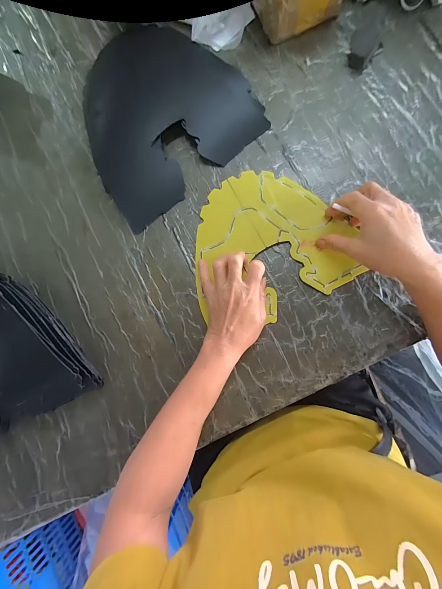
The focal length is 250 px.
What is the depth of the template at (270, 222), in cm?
36.2
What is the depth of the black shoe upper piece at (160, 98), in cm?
38.9
